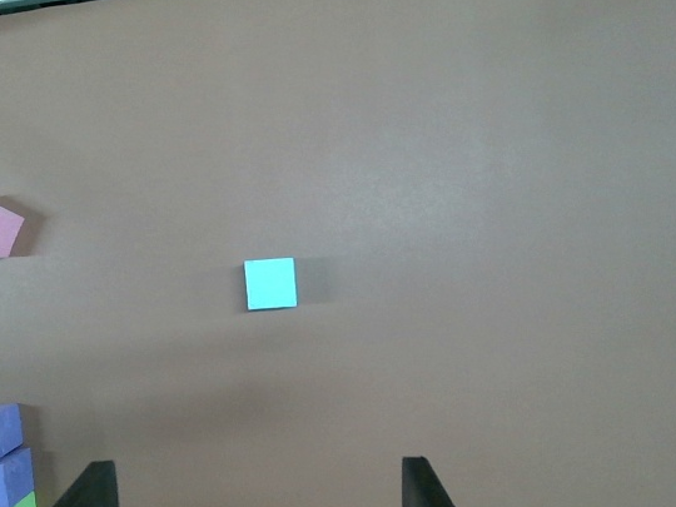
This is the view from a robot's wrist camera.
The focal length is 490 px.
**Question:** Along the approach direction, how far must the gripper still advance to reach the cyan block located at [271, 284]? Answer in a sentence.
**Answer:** The approach-axis offset between the TCP and the cyan block located at [271, 284] is 42.1 cm.

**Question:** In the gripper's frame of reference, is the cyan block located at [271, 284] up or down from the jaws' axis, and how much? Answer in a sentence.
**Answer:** The gripper's vertical error to the cyan block located at [271, 284], expressed in its own frame, is 1.6 cm up.

